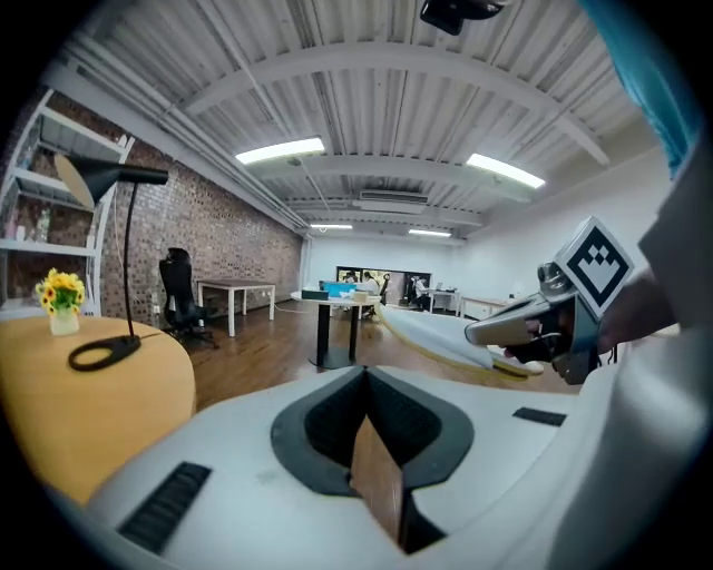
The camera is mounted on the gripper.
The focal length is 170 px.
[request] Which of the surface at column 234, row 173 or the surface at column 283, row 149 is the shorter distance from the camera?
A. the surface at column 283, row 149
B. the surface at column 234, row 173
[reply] A.
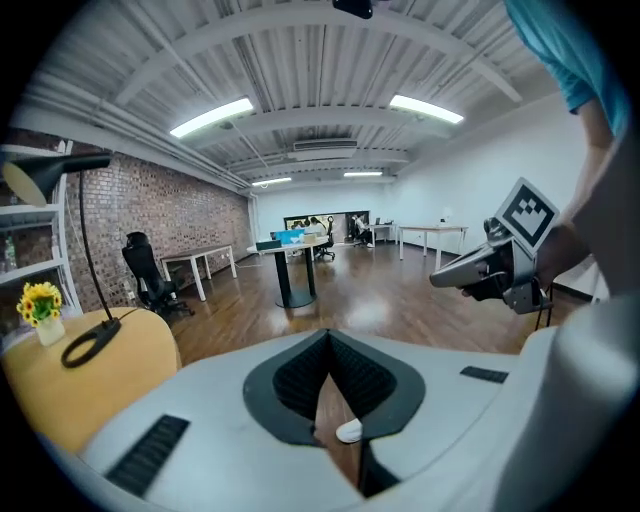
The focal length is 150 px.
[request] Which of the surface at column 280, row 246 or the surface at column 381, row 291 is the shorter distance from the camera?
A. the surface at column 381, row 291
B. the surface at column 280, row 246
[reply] B.
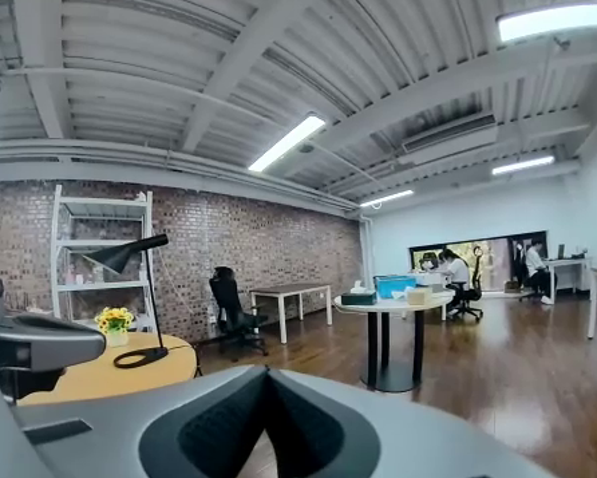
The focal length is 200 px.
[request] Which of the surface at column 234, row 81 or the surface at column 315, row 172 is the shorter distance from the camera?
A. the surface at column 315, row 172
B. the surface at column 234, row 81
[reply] B.
